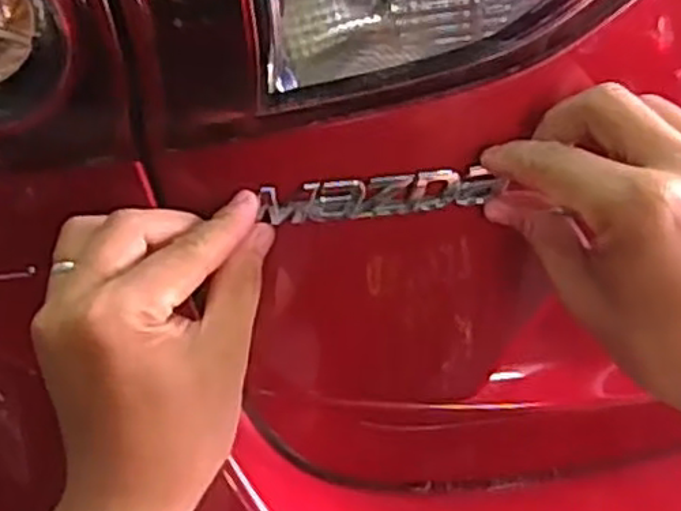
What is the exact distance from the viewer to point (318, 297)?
2.323 feet

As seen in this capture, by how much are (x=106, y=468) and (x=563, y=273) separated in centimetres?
19.7

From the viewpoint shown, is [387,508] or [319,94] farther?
[387,508]

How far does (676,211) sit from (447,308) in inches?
14.87

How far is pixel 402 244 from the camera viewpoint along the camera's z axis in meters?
0.675

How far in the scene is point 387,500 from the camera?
0.474 metres

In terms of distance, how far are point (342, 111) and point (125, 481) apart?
17.9cm

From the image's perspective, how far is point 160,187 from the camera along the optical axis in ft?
1.332

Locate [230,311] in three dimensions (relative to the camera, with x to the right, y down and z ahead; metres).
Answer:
(-0.046, 0.023, 0.374)

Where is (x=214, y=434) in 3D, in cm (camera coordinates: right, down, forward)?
(-5.1, 7.2, 35.9)

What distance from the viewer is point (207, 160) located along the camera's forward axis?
15.63 inches

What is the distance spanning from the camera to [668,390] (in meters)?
0.329

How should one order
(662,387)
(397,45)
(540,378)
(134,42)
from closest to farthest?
(662,387)
(134,42)
(397,45)
(540,378)

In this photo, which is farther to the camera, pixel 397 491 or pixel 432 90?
pixel 397 491

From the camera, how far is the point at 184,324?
0.358 metres

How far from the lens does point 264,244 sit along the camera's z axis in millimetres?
394

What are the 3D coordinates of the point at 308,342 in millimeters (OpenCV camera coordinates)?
(-26, 71, 730)

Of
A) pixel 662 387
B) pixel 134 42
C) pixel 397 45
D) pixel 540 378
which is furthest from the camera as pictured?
pixel 540 378

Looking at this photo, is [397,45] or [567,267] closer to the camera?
[567,267]

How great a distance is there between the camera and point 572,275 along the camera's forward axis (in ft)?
1.147

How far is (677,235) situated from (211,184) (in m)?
0.207

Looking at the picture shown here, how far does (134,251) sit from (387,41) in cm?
16.9

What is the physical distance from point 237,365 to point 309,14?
18.2 cm
